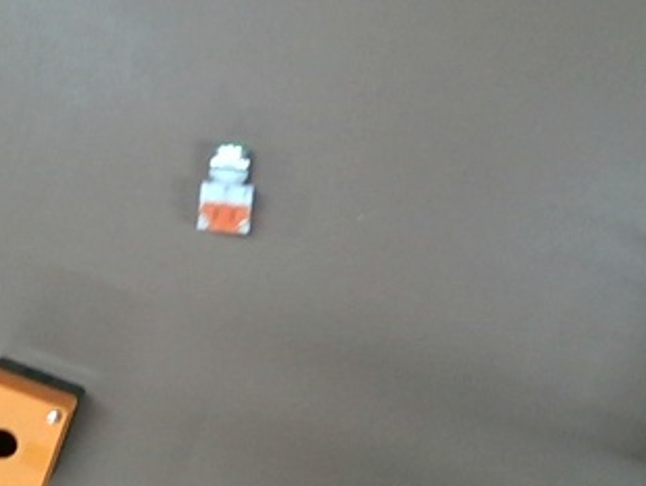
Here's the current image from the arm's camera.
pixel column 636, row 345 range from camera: 64 centimeters
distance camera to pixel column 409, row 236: 62 centimeters
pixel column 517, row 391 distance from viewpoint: 64 centimeters
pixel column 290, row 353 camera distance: 62 centimeters
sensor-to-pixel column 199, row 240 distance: 60 centimeters
